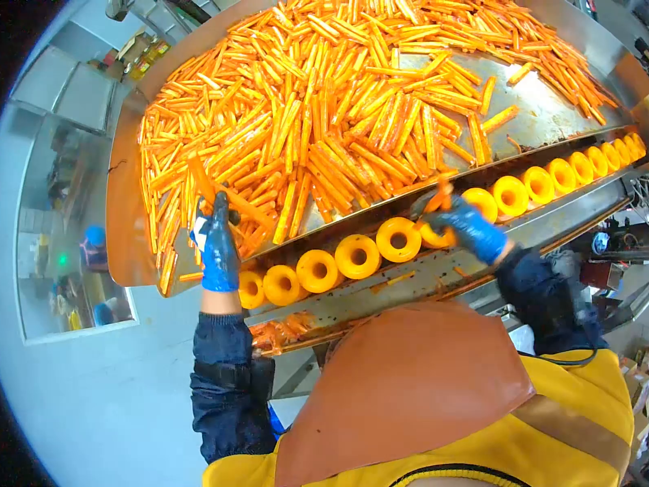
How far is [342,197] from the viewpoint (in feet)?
1.437

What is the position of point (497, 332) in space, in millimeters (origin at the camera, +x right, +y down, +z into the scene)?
(185, 99, 212)

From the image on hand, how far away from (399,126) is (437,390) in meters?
0.412

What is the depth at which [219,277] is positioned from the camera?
0.324m

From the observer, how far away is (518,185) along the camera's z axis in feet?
1.276

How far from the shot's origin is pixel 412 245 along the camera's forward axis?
458mm

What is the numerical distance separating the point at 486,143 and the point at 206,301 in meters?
0.547

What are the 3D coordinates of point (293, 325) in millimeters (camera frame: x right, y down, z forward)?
(-91, 230, 681)

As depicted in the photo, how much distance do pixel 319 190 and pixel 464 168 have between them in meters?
0.276

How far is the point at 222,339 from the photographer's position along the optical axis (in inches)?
12.20

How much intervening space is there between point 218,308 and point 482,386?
33.2cm

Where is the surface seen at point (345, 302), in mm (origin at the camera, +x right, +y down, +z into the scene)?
(56, 161, 670)

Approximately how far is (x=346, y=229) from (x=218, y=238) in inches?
14.87

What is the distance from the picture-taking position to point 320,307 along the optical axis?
680 mm

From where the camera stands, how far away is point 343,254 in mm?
488

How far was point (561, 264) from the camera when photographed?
902 mm

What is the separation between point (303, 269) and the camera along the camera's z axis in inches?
20.03
